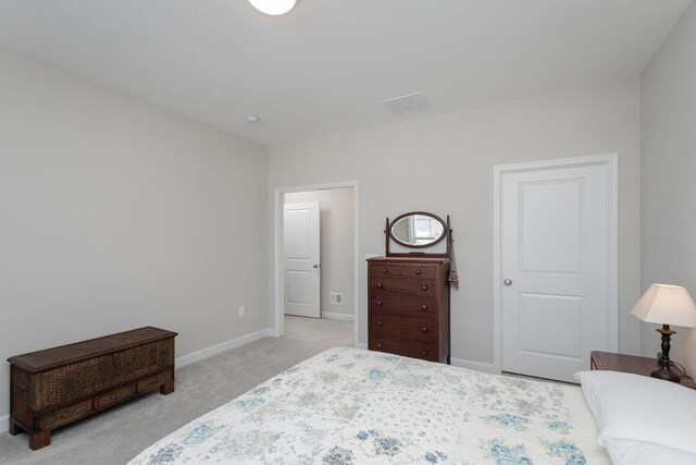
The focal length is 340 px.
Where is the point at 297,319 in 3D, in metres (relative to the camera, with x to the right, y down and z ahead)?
(-0.84, 1.45, 5.63)

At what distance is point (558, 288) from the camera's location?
304 cm

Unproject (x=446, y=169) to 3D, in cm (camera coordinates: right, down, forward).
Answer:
(102, -65, 350)

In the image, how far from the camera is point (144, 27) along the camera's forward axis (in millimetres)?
2092

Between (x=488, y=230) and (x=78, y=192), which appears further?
(x=488, y=230)

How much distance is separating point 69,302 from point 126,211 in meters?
0.86

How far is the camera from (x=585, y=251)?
115 inches

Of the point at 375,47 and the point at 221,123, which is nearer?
the point at 375,47

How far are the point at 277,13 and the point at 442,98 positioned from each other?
178 cm

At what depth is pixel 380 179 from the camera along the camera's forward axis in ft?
12.7

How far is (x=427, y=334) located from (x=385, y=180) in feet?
5.68

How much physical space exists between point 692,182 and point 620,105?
1.27 meters

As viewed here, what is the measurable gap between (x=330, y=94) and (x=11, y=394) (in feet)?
10.7

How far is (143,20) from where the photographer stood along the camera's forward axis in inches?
79.4

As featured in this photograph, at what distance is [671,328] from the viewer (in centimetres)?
219

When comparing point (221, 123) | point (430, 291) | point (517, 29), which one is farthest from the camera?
point (221, 123)

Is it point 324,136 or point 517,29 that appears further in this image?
point 324,136

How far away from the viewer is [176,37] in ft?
7.18

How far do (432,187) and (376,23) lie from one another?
1.85 metres

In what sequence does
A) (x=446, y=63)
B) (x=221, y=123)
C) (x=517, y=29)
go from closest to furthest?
(x=517, y=29)
(x=446, y=63)
(x=221, y=123)

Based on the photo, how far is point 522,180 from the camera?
10.4ft

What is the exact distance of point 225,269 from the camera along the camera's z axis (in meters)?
4.07

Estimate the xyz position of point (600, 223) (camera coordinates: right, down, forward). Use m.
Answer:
(2.14, -0.07, 2.87)
